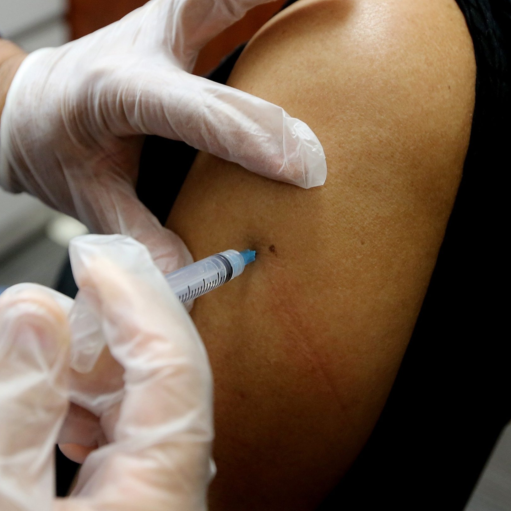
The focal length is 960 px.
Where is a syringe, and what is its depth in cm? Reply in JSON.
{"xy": [180, 287], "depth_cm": 33.0}
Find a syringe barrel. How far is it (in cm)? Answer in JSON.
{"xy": [205, 274], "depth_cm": 33.7}
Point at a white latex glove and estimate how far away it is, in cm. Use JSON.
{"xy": [40, 396], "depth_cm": 29.7}
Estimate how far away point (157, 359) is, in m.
0.296
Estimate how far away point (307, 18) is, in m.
0.374
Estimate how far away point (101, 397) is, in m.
0.329
